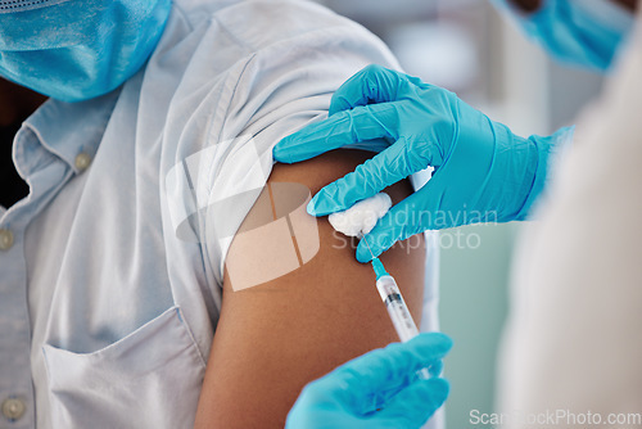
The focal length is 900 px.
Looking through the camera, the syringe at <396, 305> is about 51.9cm away.
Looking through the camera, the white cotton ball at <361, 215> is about 56.0cm away.
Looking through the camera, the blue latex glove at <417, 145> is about 56.9cm away.
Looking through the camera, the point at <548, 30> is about 63.8cm away.
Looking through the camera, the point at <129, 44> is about 60.9cm away.
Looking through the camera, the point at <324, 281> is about 54.7cm away.
